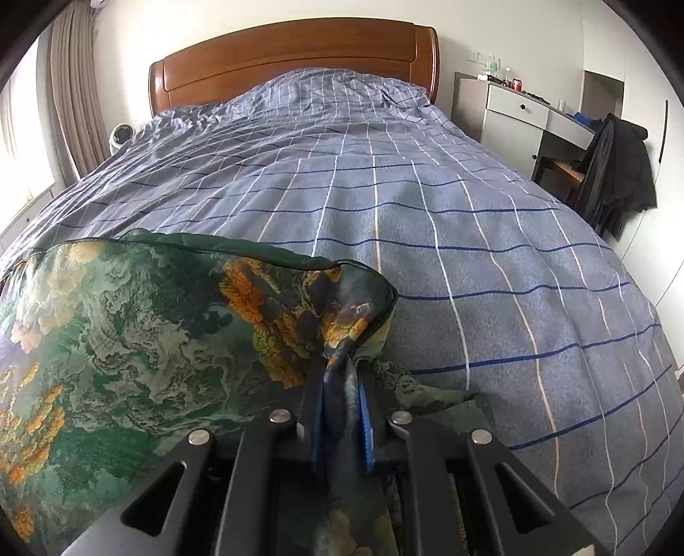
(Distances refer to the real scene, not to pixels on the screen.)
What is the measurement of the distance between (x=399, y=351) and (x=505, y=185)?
274 millimetres

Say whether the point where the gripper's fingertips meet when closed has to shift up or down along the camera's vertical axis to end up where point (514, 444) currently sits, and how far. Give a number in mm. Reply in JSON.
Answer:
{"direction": "down", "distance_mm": 33}

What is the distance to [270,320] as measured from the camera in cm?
11.5

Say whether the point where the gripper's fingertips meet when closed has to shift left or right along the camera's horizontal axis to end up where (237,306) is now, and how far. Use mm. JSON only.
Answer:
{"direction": "left", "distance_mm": 46}

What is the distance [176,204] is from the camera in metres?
0.279

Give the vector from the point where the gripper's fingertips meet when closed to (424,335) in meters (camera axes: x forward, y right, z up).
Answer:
(0.012, 0.048, 0.015)

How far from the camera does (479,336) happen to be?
5.20 inches

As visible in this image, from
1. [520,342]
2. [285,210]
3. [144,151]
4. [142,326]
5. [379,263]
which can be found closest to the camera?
[142,326]

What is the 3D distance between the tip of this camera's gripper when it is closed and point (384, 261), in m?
0.084

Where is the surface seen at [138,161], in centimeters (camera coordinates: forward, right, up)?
(52.6, -57.6, 39.5)

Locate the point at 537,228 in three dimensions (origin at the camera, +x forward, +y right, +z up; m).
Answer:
(0.188, 0.190, 0.065)

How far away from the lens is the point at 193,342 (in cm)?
10.5

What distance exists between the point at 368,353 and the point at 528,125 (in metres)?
1.560

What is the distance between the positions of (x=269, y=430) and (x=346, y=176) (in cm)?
28.0

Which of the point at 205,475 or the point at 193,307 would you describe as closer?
the point at 205,475

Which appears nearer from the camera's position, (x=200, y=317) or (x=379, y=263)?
(x=200, y=317)

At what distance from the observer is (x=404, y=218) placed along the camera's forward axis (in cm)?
21.0

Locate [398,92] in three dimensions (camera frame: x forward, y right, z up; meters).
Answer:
(0.817, 0.255, 0.842)

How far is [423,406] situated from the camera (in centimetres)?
10.3

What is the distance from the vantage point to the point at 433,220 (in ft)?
0.675

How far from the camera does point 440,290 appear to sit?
0.158 m

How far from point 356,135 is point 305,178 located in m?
0.284

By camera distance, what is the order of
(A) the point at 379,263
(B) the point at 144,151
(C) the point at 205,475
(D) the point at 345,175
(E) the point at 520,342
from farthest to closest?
(B) the point at 144,151 > (D) the point at 345,175 > (A) the point at 379,263 > (E) the point at 520,342 > (C) the point at 205,475

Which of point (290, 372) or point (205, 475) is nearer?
point (205, 475)

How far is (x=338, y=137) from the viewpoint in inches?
17.76

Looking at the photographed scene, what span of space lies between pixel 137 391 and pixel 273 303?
80mm

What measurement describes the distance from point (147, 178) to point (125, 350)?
1.361ft
